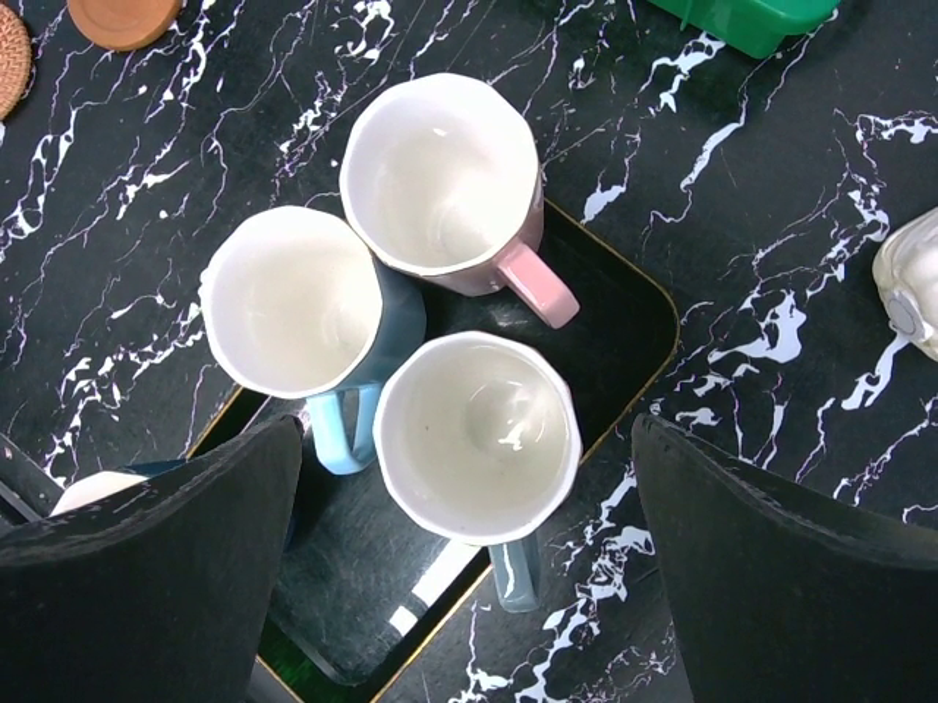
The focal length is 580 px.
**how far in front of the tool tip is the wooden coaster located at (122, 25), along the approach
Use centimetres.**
34.7 cm

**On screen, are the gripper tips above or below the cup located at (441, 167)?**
below

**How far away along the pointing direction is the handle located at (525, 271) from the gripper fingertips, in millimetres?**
98 mm

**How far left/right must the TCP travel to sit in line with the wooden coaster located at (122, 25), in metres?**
left 0.240 m

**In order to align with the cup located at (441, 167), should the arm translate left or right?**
left

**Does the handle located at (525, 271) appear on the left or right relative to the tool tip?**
right

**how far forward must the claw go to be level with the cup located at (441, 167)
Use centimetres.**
17.9 cm

